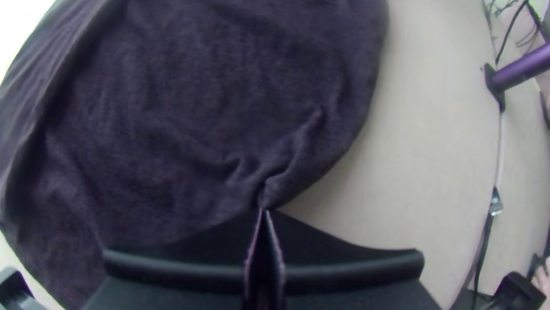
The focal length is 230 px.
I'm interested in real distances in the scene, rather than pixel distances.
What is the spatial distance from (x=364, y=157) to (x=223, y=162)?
0.312 feet

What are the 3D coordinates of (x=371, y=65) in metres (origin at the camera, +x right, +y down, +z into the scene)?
(0.074, -0.068, 0.157)

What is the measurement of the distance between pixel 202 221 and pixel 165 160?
0.045m

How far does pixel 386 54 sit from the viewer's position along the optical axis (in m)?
0.170

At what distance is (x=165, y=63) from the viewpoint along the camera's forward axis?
143 mm

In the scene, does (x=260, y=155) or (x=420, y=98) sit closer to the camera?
(x=260, y=155)

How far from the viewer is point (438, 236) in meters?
0.153

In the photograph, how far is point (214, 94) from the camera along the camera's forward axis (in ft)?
0.478

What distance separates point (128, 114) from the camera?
13.4 cm

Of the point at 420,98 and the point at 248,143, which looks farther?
the point at 420,98

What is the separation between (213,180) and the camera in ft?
0.449

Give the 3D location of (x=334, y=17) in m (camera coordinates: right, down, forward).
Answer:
(0.051, -0.114, 0.166)

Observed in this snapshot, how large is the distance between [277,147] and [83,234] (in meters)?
0.152

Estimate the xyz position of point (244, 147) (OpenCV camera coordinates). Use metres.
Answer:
(-0.019, -0.005, 0.142)

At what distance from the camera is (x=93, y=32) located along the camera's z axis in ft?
0.429

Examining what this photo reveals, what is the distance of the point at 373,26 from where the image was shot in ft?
0.530

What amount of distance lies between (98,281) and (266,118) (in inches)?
6.80

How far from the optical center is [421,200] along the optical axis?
155 millimetres

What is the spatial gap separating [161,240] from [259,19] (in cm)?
17.0

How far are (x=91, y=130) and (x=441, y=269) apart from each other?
0.308m
